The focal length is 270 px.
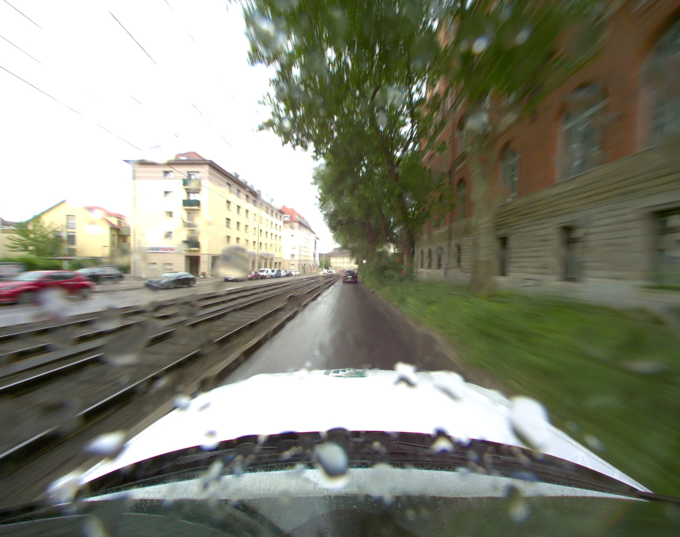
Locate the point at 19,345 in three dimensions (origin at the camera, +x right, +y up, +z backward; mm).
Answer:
(-6986, -1656, -5871)

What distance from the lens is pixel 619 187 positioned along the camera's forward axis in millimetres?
7016

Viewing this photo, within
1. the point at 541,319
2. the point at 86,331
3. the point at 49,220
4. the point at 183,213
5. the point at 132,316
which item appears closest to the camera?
the point at 541,319

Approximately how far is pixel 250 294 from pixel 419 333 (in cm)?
1227

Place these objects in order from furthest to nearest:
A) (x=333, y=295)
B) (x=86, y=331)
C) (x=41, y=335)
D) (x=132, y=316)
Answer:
(x=333, y=295) > (x=132, y=316) > (x=86, y=331) > (x=41, y=335)

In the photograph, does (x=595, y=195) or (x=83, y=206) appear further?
(x=83, y=206)

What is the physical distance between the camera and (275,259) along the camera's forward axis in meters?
67.5

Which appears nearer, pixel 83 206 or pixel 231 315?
pixel 231 315

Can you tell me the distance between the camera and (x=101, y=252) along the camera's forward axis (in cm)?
4615

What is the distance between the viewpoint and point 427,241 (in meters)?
25.6

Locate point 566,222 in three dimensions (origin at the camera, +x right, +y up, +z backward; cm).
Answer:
(751, 149, -879)

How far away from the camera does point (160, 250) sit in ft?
121

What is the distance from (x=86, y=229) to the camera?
45.4 metres

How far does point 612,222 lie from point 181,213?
138 feet

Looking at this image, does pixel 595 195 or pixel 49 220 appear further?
pixel 49 220

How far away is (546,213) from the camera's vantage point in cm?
965

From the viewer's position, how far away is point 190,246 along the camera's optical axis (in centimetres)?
3599

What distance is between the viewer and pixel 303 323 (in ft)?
25.6

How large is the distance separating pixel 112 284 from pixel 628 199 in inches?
1280

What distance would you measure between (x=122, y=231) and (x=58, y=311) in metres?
49.5

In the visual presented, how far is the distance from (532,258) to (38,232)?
205ft

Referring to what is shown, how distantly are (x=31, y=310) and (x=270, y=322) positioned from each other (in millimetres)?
10073

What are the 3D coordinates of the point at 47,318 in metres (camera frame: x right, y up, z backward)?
(-9.58, -1.61, -8.80)
